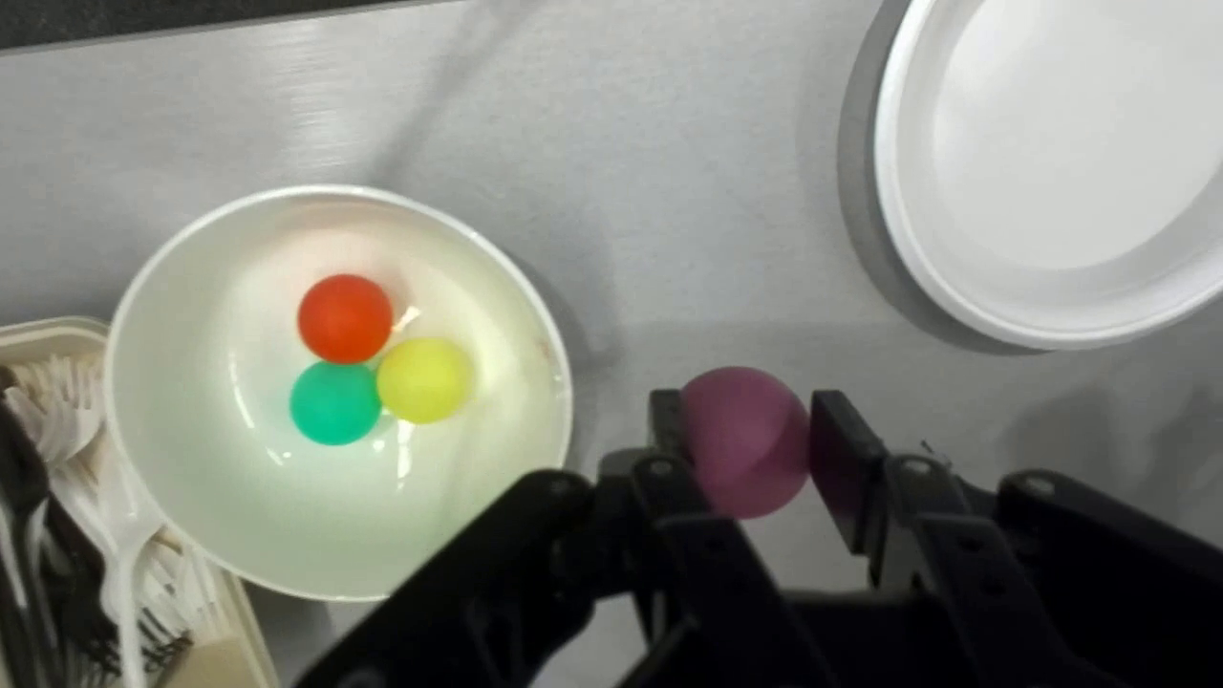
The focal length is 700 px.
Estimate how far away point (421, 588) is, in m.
0.095
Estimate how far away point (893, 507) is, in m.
0.115
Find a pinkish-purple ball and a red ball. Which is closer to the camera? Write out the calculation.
Pinkish-purple ball: pixel (746, 445), depth ≈ 17.7 cm
Red ball: pixel (345, 318), depth ≈ 30.7 cm
Compare the depths: 17.7 < 30.7
Answer: pinkish-purple ball
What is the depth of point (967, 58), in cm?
32.2
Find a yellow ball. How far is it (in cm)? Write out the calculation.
Location: (426, 379)
Edge pixels: (376, 381), (474, 381)
Span in pixels = 474 - 376 = 98 px
True span ≈ 4.3 cm
Depth = focal length · true span / span in pixels = 700 · 4.3 / 98 = 30.7 cm
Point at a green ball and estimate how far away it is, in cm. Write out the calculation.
Location: (333, 401)
Edge pixels: (289, 400), (381, 408)
Span in pixels = √((381 - 289)² + (408 - 400)²) = 92 px
True span ≈ 4.0 cm
Depth = focal length · true span / span in pixels = 700 · 4.0 / 92 = 30.4 cm
